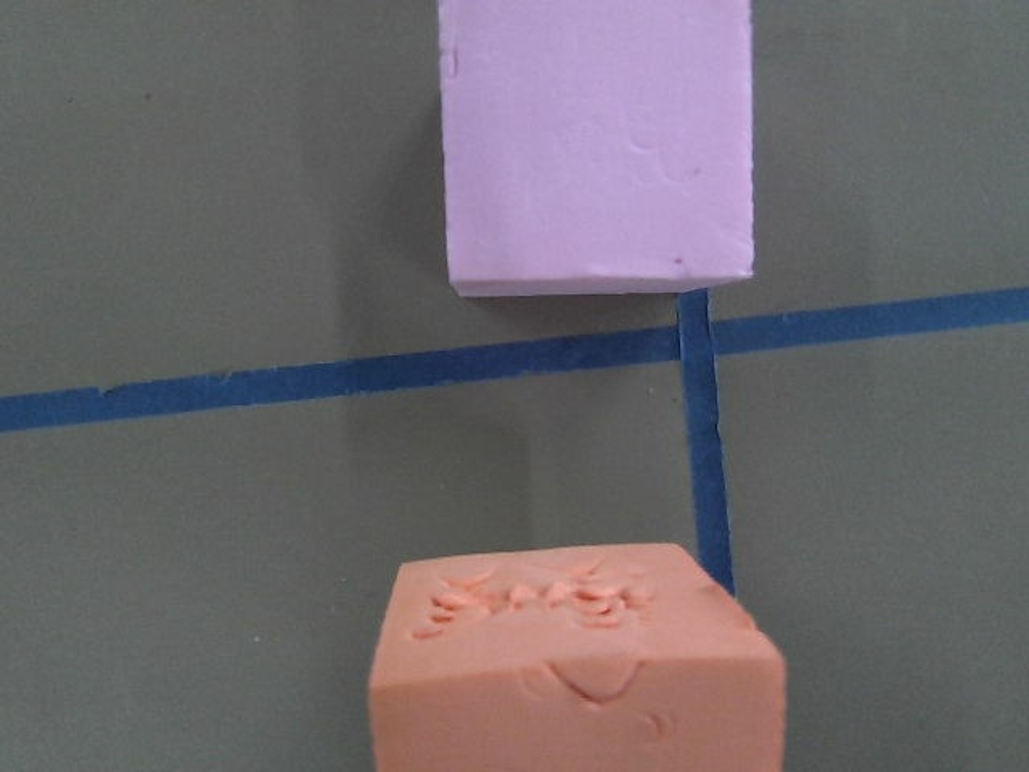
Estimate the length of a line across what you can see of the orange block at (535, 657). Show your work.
Real size ~ 6.2 cm
Edges: (375, 657), (780, 657)
Size in pixels = 780 - 375 = 405 px
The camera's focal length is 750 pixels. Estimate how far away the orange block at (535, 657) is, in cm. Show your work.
Depth = focal length * real size / size in pixels = 750 * 6.2 / 405 = 11.5 cm
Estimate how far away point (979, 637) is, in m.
0.222
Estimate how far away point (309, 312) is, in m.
0.206
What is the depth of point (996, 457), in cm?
21.8
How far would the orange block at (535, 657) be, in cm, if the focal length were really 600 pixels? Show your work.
Depth = focal length * real size / size in pixels = 600 * 6.2 / 405 = 9.2 cm
